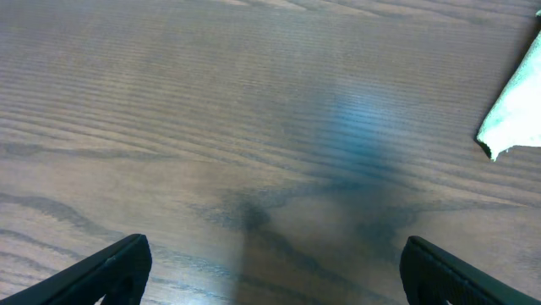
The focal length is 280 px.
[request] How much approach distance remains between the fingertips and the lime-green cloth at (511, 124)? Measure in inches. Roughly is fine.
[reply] 5
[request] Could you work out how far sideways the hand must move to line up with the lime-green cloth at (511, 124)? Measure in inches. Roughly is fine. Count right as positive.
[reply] 7
